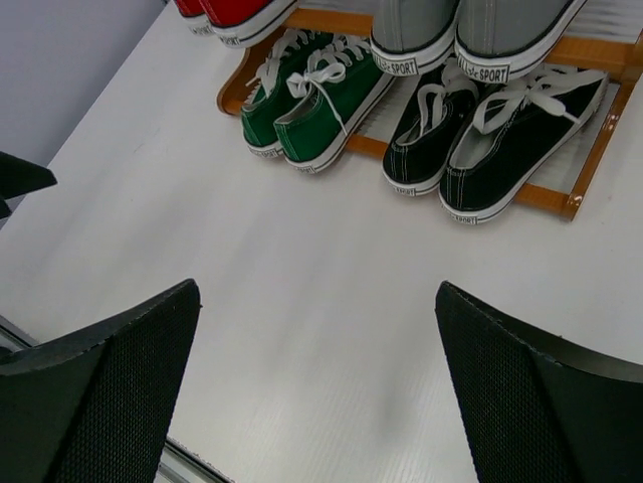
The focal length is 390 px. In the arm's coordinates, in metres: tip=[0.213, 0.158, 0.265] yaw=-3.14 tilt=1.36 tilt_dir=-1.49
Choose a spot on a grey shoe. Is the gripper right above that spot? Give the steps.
Grey shoe: pixel (414, 30)
Spot straight below the gripper: (413, 380)
Offset right in the picture ~ 0.049 m
Offset up in the picture ~ 0.208 m
Picture right, in the arm's axes = (cos(yaw), sin(yaw)) = (cos(-3.14), sin(-3.14)) = (-1.000, -0.002)
Picture up, in the arm's axes = (-sin(yaw), cos(yaw)) = (0.002, -1.000)
Move = offset right * picture right + offset up * picture up = 0.049 * (-1.000, -0.002) + 0.208 * (0.002, -1.000) = (-0.049, -0.208) m
Goal = tip + move = (0.213, 0.158) + (-0.049, -0.208) = (0.164, -0.050) m
Distance to move = sqrt((-0.049)**2 + (-0.208)**2) = 0.214 m
Lined up (within 0.02 m)? 0.214 >= 0.02, so no
